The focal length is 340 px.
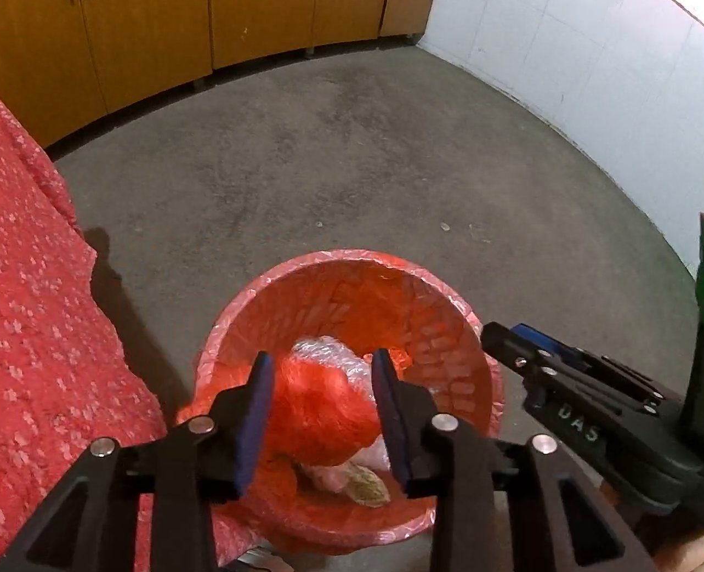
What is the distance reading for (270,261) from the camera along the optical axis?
64.3cm

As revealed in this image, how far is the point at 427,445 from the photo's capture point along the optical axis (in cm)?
7.5

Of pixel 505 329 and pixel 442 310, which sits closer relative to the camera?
pixel 505 329

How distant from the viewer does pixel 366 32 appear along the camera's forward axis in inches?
45.88

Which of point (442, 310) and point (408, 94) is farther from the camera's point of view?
point (408, 94)

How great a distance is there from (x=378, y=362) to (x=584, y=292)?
894mm

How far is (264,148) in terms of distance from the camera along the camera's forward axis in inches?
31.76

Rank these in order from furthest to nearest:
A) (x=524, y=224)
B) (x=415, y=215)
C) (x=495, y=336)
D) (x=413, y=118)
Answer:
(x=413, y=118) → (x=524, y=224) → (x=415, y=215) → (x=495, y=336)

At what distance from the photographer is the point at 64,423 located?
0.388 ft

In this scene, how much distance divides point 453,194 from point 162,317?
0.74 metres

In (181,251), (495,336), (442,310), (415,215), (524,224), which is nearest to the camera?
(495,336)

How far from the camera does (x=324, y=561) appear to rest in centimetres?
39.9

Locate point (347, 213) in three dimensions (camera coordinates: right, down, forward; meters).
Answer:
(-0.008, -0.160, 0.737)

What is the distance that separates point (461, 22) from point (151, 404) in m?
1.83

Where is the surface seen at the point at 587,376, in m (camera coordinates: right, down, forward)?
(0.103, 0.040, 0.116)

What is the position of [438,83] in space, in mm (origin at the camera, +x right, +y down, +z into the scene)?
(383, -844, 1204)

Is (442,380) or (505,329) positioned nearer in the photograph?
(505,329)

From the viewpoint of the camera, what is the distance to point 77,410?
14.1 cm

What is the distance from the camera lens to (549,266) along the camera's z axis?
772 millimetres

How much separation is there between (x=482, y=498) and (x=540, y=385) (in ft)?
0.24

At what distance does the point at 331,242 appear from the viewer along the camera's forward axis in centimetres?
68.9

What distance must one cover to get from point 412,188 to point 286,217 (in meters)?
0.33

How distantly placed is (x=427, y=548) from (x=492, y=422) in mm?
357
